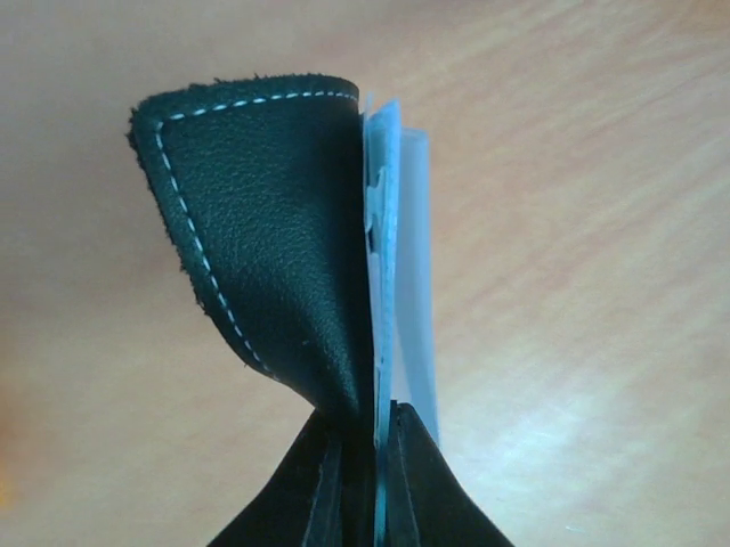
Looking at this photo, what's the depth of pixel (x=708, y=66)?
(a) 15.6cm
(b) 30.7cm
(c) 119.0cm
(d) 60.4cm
(b)
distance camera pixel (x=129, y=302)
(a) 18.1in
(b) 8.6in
(b)
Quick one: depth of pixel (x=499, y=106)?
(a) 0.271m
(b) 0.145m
(a)
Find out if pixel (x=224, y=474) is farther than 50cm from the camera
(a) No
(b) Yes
(a)
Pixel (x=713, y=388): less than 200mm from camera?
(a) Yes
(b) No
(b)
